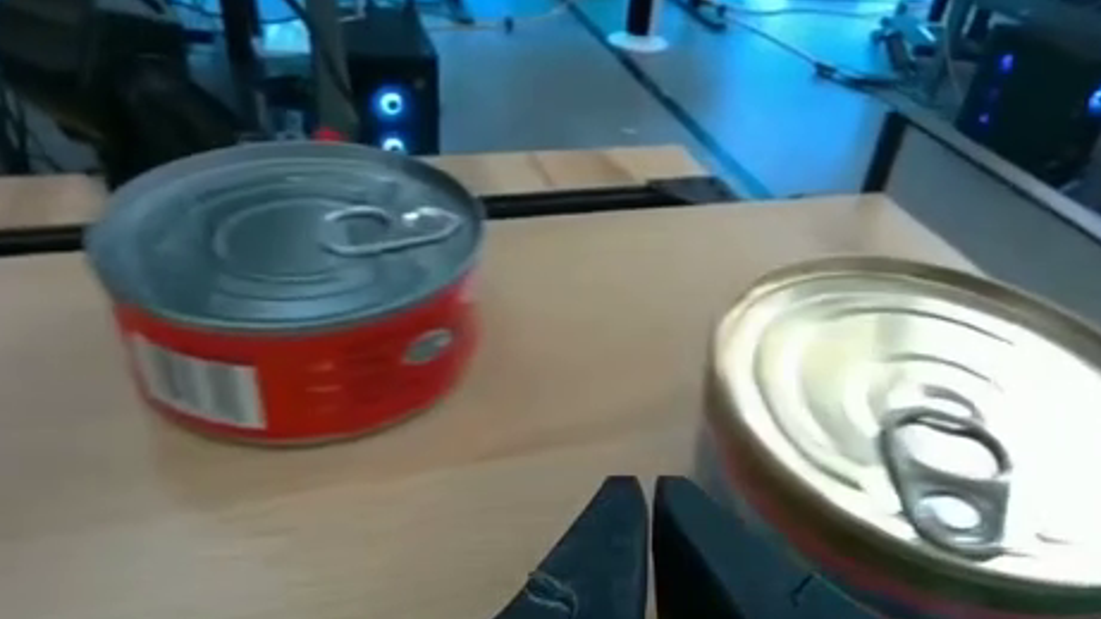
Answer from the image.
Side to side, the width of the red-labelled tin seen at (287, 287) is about 0.070 m.
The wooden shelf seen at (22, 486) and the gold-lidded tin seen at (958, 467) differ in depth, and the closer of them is the gold-lidded tin.
